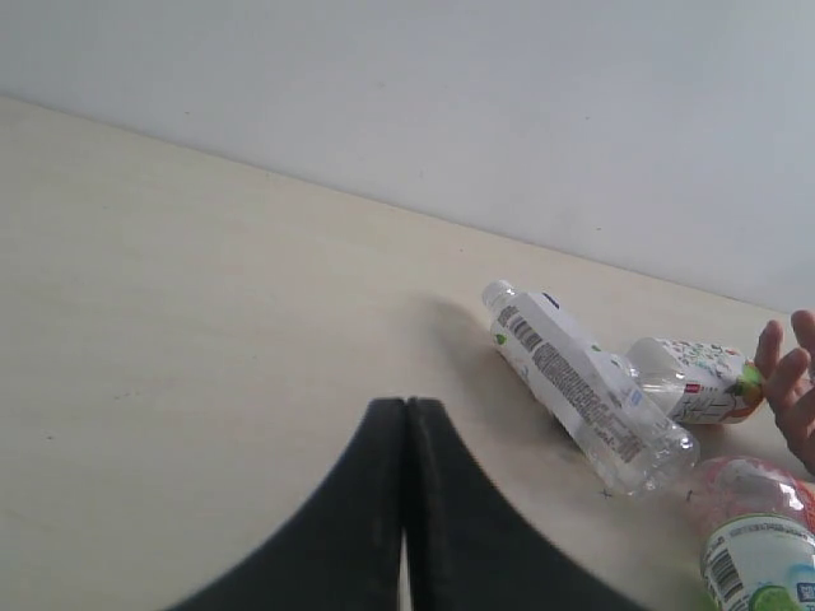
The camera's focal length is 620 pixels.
**how far is the hand from the white-blue bottle at <586, 388> at the finger tips
Roughly is fine.**
Roughly 35cm

